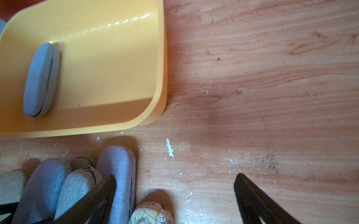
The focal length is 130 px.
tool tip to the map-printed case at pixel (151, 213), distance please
Something like 10.4 centimetres.
